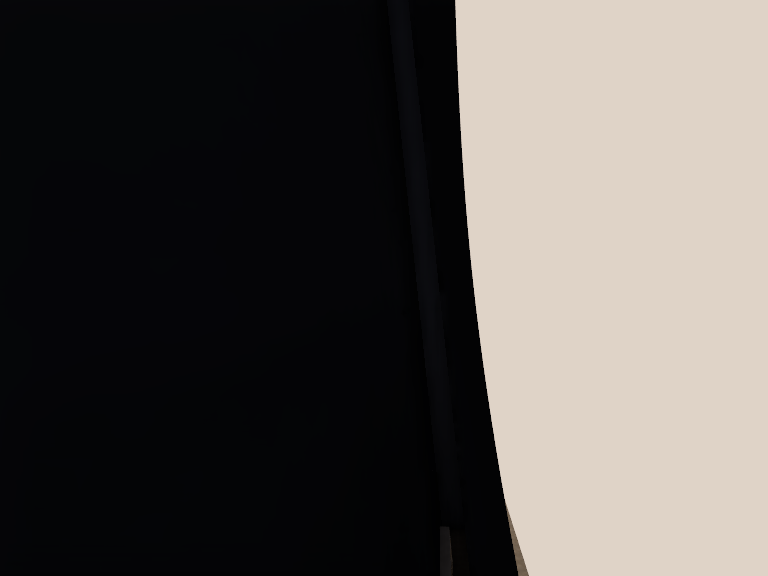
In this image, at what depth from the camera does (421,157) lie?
1.117 m

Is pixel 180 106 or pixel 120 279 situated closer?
pixel 120 279

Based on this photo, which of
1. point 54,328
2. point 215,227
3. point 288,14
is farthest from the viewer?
point 288,14

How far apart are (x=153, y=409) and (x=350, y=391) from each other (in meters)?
0.172

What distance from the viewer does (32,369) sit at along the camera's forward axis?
57 mm

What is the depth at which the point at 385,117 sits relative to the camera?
2.249ft

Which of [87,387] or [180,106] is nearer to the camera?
[87,387]

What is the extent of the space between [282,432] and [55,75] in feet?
0.451

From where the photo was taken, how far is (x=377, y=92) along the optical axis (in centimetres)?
59.4

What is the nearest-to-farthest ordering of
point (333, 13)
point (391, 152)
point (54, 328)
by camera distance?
point (54, 328) < point (333, 13) < point (391, 152)

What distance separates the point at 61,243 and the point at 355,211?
26.7 centimetres

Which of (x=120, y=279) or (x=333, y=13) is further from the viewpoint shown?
(x=333, y=13)

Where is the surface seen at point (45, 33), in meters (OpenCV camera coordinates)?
(-0.074, -0.055, 0.065)

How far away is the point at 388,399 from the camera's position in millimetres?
384

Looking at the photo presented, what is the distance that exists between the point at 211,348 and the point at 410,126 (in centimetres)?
121.1

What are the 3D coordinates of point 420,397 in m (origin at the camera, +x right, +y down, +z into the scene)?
(0.098, 0.293, 0.801)

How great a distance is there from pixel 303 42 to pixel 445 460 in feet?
4.012

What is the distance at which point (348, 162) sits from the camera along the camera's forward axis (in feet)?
1.020

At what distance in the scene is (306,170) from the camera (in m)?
0.199

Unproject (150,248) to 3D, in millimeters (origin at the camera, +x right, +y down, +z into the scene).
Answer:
(-65, -11, 84)

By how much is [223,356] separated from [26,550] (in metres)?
0.058

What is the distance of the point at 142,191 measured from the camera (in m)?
0.083

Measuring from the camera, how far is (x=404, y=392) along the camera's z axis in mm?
527
